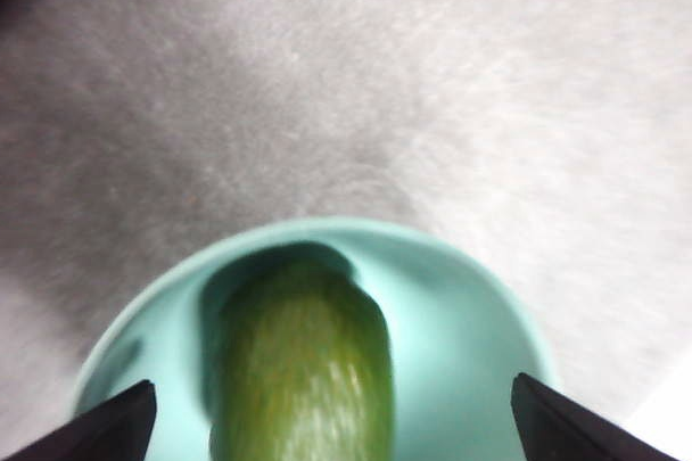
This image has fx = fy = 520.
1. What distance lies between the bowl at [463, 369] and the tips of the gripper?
57 millimeters in a straight line.
